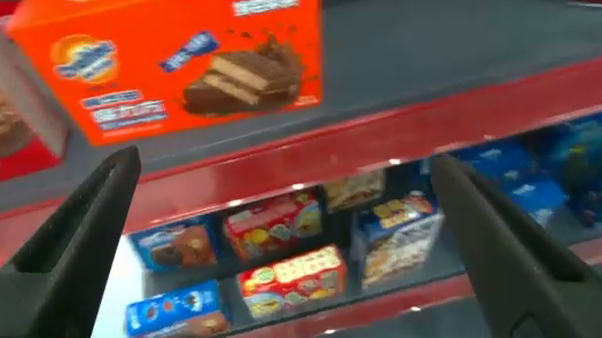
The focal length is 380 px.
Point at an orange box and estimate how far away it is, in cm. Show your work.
Location: (167, 53)
Edge pixels: (40, 72), (318, 22)
Span in the image = √((318 - 40)² + (72 - 22)²) = 282 px
Physical span ≈ 14.7 cm
Distance from the camera = focal length × physical span / span in the image = 380 × 14.7 / 282 = 19.8 cm
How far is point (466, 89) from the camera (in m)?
0.248
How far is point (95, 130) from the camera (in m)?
0.237
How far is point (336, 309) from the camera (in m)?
0.570
